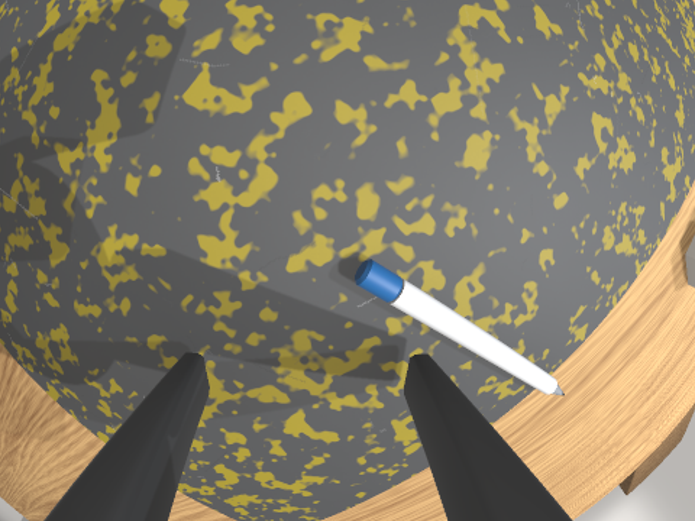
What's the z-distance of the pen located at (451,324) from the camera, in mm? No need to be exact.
90 mm
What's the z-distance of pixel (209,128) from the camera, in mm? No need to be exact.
73 mm
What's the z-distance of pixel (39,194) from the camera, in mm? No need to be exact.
69 mm
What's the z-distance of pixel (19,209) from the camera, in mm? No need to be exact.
68 mm
